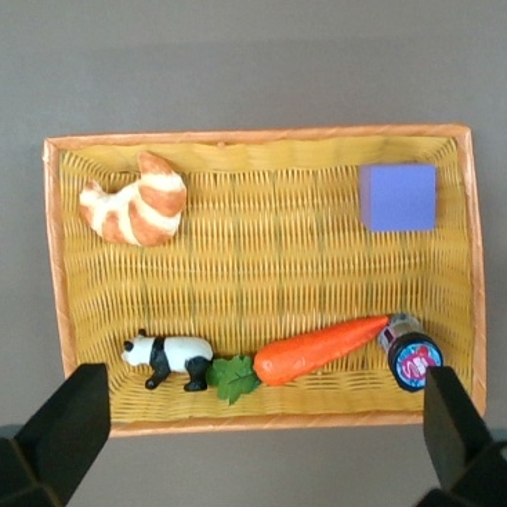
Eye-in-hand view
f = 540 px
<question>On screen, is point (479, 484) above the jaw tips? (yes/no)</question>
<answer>No.</answer>
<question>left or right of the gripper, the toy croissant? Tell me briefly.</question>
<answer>My answer: left.</answer>
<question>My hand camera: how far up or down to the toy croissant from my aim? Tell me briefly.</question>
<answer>Approximately 0.5 inches up.</answer>
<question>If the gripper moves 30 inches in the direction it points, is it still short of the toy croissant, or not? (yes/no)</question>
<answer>No.</answer>
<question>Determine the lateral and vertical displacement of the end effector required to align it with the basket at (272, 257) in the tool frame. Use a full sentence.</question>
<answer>It's 0.7 inches left and 1.5 inches down in the gripper's frame.</answer>
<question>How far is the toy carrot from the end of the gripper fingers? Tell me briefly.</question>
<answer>Roughly 15.0 inches.</answer>
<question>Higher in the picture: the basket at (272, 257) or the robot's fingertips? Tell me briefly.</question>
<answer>The basket at (272, 257) is higher in the picture.</answer>
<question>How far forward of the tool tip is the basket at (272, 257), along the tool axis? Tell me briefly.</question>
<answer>I'd say 15.4 inches.</answer>
